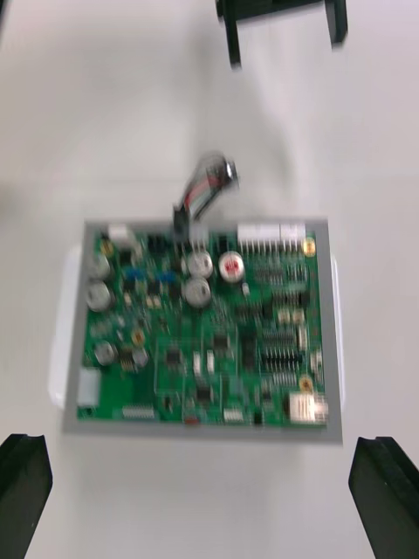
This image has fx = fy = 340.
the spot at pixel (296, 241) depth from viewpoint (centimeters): 25.2
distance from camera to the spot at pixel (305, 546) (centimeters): 27.4
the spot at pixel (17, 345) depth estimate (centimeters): 37.7
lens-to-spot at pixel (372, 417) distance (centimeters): 33.7
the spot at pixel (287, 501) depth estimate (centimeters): 29.2
